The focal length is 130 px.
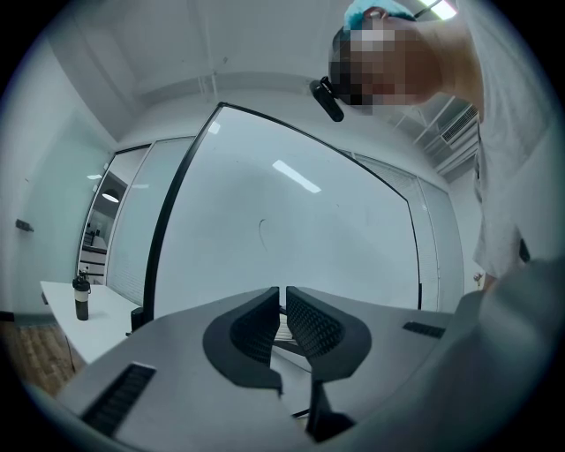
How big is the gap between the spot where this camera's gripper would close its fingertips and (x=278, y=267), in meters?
0.159

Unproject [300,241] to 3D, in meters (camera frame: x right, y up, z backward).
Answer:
(0.042, -0.038, -0.300)

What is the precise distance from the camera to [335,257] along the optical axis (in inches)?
13.02

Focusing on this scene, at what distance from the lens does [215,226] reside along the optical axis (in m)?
0.234

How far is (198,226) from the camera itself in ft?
0.724

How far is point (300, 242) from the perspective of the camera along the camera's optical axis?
299 millimetres

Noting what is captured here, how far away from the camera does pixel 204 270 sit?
20.7 centimetres

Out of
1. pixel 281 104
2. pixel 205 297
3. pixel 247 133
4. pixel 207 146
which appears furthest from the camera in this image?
pixel 281 104

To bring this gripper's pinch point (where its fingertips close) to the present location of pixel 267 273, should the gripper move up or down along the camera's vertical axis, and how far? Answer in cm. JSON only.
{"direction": "down", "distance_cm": 4.2}

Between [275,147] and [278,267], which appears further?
[275,147]

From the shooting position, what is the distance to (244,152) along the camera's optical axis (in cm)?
29.8

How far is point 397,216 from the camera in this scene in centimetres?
57.3

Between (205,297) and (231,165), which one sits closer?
(205,297)

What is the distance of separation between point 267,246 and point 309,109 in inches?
71.62

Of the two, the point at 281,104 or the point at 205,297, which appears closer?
the point at 205,297

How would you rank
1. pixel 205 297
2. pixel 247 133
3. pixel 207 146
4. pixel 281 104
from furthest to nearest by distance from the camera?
pixel 281 104
pixel 247 133
pixel 207 146
pixel 205 297

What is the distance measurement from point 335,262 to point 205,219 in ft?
1.039

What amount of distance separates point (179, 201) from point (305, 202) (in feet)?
0.924

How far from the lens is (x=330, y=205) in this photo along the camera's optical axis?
14.51 inches

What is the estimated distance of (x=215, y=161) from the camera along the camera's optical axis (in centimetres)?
26.4

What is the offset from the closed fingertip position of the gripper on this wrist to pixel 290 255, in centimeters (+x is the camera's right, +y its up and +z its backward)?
(1.0, -1.3, -17.2)

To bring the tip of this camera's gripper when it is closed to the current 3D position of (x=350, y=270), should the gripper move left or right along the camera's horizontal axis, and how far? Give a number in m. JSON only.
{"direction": "right", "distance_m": 0.187}

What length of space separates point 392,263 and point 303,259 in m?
0.450

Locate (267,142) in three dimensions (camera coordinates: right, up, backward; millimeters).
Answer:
(-42, 229, -335)

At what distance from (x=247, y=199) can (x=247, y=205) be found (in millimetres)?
14

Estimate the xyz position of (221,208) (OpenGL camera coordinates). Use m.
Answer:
(-0.119, 0.031, -0.246)

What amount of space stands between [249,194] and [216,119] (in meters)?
0.253
